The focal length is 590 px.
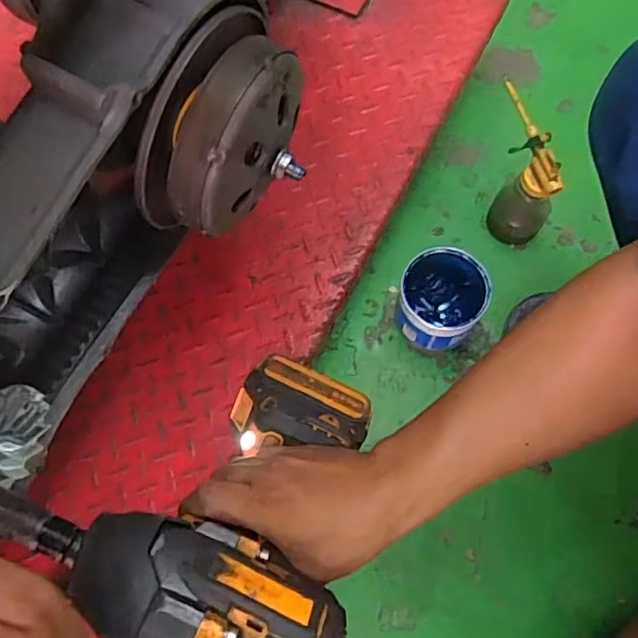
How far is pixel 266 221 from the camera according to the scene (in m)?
0.646

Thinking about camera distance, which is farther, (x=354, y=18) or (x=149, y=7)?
(x=354, y=18)

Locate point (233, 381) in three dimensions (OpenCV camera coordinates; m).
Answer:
(-0.085, 0.062, 0.588)

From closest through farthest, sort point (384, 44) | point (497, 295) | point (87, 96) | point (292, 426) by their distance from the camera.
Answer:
point (87, 96), point (292, 426), point (384, 44), point (497, 295)

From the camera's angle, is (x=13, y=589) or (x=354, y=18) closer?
(x=13, y=589)

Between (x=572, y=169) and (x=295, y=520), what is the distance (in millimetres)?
656

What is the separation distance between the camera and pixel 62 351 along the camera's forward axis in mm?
435

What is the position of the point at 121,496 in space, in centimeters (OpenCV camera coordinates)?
(-18.6, 16.7, 55.6)

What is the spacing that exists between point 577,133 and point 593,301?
538mm

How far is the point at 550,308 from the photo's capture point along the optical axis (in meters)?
0.384

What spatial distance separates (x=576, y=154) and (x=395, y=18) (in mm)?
308

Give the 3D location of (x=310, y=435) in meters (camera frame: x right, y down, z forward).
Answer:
(-0.007, 0.092, 0.467)

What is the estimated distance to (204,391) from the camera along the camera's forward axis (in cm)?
58.7

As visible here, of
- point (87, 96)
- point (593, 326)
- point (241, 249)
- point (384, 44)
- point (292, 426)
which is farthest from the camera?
point (384, 44)

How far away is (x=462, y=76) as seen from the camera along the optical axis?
69.9cm

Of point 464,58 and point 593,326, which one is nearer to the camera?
point 593,326

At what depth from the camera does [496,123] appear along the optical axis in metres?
0.811

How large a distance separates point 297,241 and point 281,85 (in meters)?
0.279

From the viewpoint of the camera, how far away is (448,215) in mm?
800

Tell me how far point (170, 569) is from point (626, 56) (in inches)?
17.82

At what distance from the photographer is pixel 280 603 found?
32.5cm

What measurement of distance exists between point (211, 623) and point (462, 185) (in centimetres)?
65.9

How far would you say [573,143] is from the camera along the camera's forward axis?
0.811m
